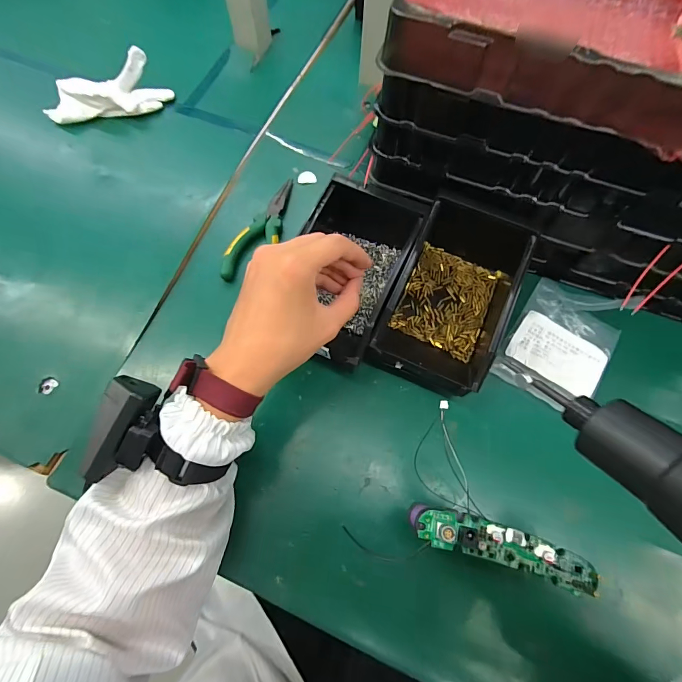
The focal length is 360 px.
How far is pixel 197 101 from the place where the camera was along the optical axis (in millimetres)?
515

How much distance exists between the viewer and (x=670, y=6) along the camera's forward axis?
31.3cm

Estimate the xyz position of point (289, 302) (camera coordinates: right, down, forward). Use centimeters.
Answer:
(-3.6, -2.7, 25.7)

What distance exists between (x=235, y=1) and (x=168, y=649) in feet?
2.302

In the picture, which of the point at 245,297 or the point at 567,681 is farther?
the point at 567,681

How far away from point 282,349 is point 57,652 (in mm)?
229

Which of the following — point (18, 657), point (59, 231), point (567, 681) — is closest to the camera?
point (18, 657)

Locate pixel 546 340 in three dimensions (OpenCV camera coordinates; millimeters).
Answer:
(215, 0, 379)

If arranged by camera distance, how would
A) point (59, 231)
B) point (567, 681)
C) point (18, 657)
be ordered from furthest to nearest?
point (59, 231) → point (567, 681) → point (18, 657)

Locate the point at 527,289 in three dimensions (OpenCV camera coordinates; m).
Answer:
(0.205, -0.057, 0.398)

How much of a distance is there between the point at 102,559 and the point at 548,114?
17.67 inches

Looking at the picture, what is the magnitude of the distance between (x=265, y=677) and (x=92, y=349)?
1.353 feet

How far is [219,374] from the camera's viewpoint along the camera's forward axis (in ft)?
0.842

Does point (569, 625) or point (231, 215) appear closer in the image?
point (569, 625)

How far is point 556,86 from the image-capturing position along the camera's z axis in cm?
25.8

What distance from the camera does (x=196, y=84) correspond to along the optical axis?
529mm

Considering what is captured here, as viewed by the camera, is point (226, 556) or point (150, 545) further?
point (226, 556)

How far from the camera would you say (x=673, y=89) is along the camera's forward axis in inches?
9.31

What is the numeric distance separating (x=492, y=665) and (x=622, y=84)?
1.467 feet

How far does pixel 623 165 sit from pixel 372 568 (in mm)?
389

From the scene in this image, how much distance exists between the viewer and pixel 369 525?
12.78 inches

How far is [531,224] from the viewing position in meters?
0.358

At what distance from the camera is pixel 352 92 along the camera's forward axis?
1.645 feet
